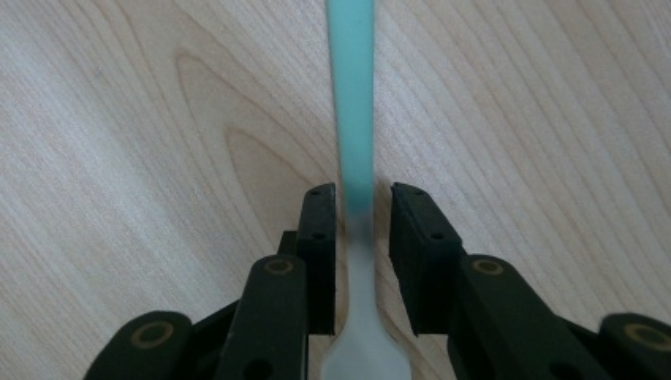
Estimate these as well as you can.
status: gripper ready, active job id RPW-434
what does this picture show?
it shows a black gripper with its jaws on either side of a teal and whitish utensil on a pale wood-grain surface.
Tell me how far into the scene the pale teal utensil near (353, 95) sits, measured from the camera.
11 centimetres.
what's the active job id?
it's RPW-434
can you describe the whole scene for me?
a long utensil with a teal handle and a whitish, wider end lies on a light wood-grain surface. the two black jaws of a gripper sit on either side of it. nothing else is on the surface in view.
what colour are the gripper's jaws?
the jaws are black.
